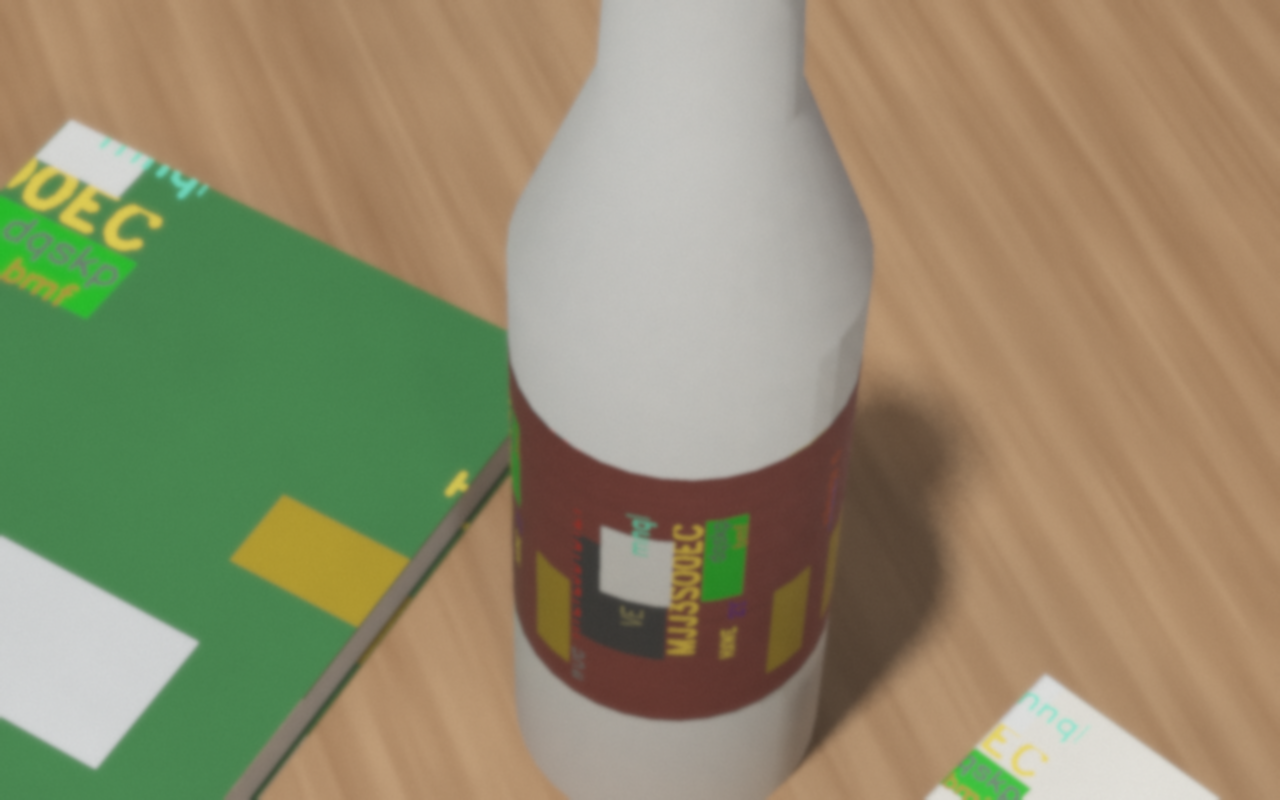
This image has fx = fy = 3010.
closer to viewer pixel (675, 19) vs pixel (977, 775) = pixel (675, 19)
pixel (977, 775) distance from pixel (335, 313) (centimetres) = 19.2
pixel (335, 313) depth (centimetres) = 63.9
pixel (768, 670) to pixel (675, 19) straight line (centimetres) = 15.7
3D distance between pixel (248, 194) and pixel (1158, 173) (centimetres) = 20.7
